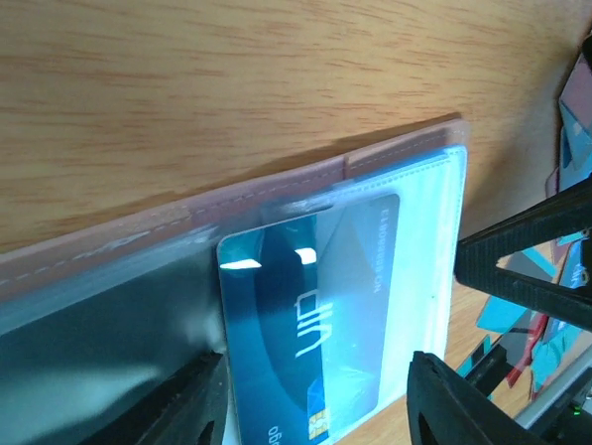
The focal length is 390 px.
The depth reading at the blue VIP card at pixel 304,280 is 4.1 inches.
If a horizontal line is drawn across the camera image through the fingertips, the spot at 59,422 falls below it.
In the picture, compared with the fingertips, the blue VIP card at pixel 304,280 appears higher.
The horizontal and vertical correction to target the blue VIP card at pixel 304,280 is 0.1 inches to the left and 0.6 inches up.
